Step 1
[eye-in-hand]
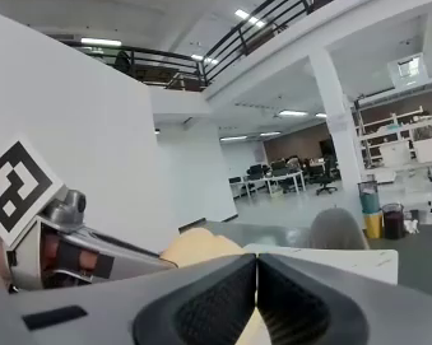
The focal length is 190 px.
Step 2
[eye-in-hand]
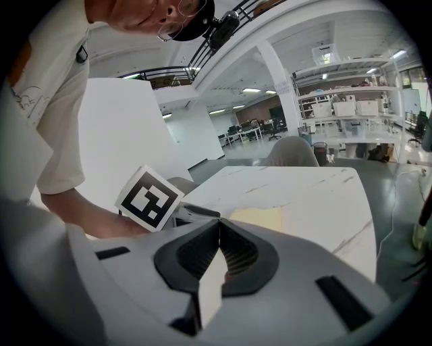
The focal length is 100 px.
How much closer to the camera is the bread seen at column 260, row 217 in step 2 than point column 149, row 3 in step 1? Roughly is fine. 3.9m
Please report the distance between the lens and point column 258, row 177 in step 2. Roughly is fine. 0.4m
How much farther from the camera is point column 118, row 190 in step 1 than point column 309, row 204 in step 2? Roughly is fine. 1.1m
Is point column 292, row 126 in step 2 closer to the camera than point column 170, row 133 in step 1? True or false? True
